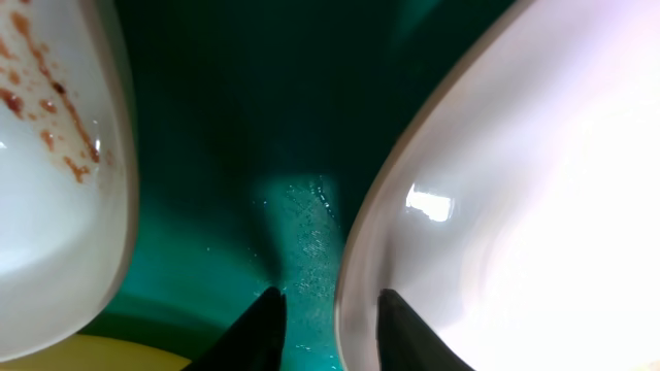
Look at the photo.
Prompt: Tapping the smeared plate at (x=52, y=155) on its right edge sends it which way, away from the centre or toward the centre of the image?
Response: Away from the centre.

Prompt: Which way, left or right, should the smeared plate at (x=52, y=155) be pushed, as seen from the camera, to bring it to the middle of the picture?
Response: Right.

